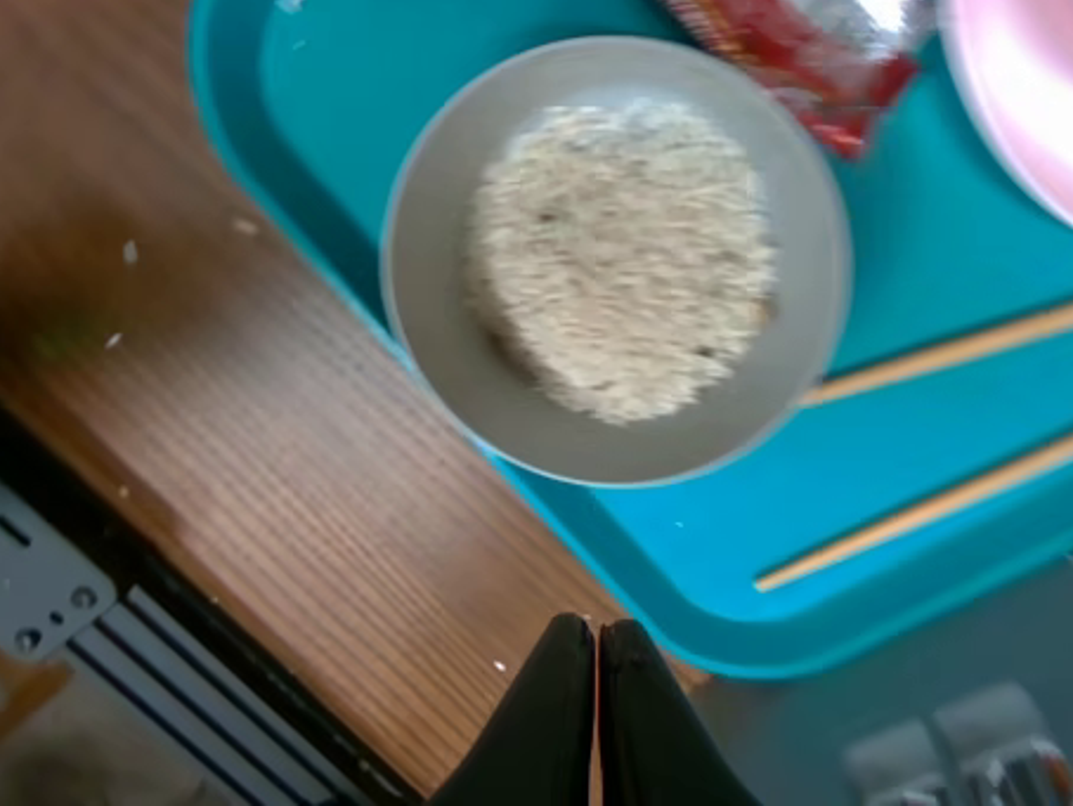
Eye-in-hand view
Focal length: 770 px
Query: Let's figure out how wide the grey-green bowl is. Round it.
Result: That'd be about 0.12 meters.
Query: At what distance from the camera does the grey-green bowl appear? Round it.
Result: 0.21 meters from the camera.
